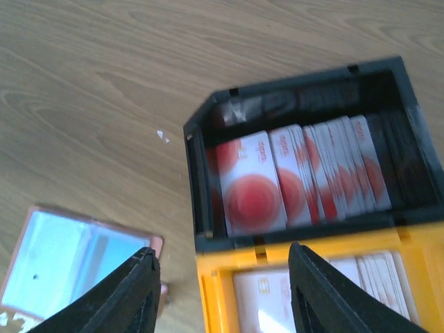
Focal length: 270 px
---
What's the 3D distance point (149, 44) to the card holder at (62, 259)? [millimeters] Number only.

261

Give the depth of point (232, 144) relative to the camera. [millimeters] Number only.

264

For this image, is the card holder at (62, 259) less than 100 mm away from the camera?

no

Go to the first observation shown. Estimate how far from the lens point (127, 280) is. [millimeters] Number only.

69

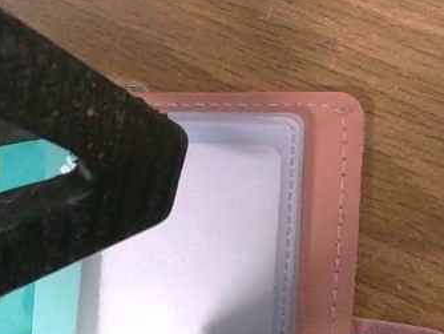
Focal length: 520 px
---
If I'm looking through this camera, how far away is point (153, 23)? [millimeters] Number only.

114

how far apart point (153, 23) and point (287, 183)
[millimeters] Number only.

46

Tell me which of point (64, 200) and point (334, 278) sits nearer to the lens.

point (64, 200)

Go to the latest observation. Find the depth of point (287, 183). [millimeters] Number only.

96

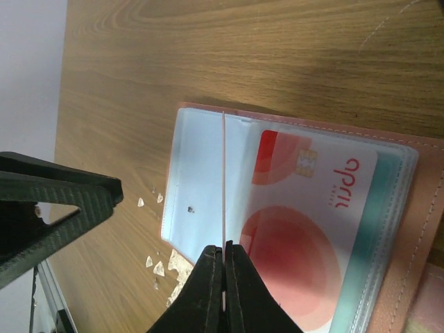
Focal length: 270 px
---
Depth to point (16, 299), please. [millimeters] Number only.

580

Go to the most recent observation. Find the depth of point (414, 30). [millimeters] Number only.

96

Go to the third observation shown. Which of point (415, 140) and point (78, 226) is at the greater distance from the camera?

point (78, 226)

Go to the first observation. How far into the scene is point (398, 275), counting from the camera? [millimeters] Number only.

211

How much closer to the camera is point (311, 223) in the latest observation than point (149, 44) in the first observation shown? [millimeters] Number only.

219

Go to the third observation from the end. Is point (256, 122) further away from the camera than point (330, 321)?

yes

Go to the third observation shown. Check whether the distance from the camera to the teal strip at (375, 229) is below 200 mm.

yes

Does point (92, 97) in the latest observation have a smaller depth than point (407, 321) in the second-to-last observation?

no

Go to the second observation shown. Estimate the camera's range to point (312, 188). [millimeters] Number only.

98

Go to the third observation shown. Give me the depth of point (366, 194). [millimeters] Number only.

97

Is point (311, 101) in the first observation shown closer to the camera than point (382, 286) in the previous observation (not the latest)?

no

